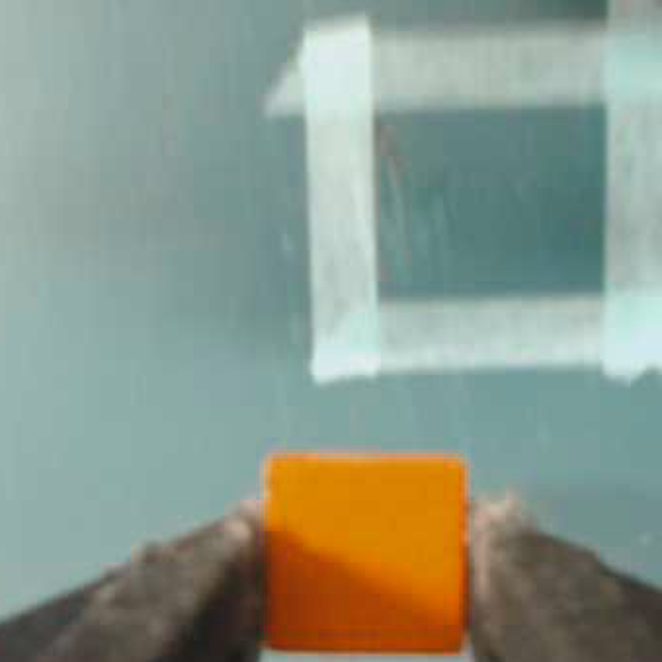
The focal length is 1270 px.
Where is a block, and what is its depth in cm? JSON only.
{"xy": [366, 549], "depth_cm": 15.0}
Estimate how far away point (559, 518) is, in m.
0.23
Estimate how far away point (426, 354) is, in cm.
23.2
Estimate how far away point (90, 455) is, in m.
0.23
